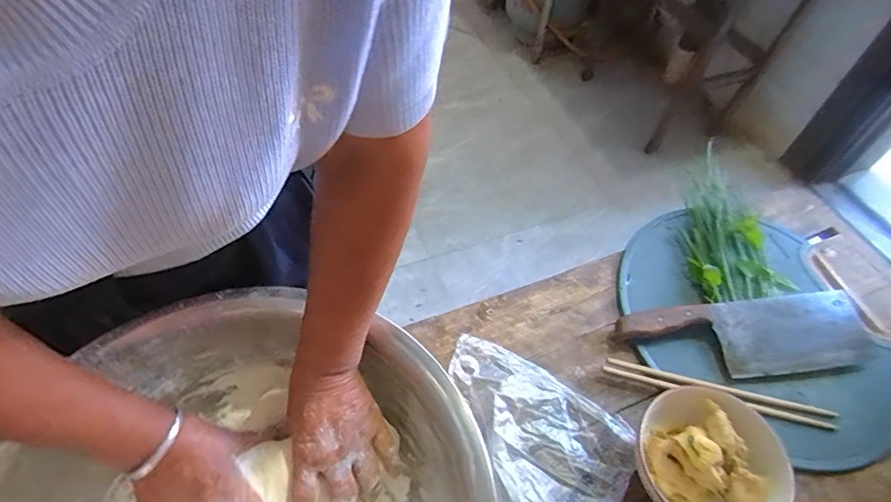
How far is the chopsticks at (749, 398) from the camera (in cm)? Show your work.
Opposite edges: (603, 367), (834, 424)
Physical size ≈ 27.0 cm
Apparent size = √((834 - 603)² + (424 - 367)²) = 238 px
Focal length ≈ 510 px
Depth = focal length × physical size / apparent size = 510 × 27.0 / 238 = 57.9 cm
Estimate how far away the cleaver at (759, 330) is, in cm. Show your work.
Opposite edges: (615, 335), (857, 311)
Physical size ≈ 29.0 cm
Apparent size = √((857 - 615)² + (335 - 311)²) = 243 px
Depth = focal length × physical size / apparent size = 510 × 29.0 / 243 = 60.9 cm
